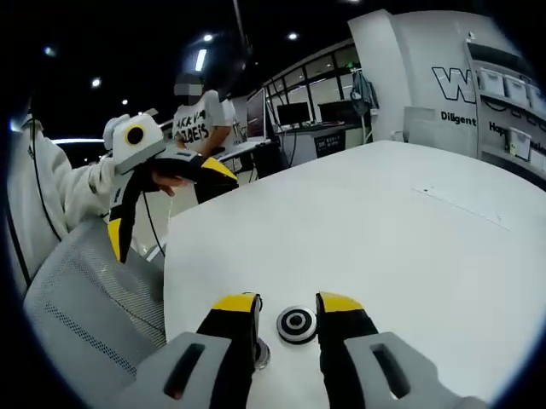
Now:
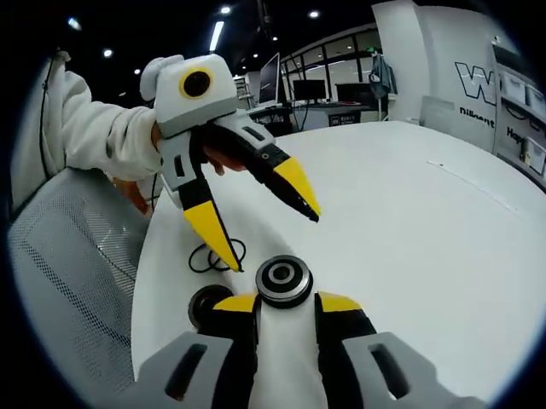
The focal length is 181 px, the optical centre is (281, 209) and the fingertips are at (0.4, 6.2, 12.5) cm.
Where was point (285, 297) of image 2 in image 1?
[298, 338]
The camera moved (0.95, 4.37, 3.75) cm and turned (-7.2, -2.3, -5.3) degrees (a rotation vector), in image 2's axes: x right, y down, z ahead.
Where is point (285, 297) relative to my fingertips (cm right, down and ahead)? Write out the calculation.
Match in image 1: (298, 338)
Lens distortion: too large to triangulate
Estimated depth ≈ 11.5 cm
Right of the camera ≈ 0.3 cm
Down from the camera ≈ 6.1 cm
From the fingertips = (right, down, depth) − fingertips = (0.3, 6.1, 11.5) − (0.4, 6.2, 12.5) = (-0.1, -0.1, -1.0) cm
Between the fingers? yes
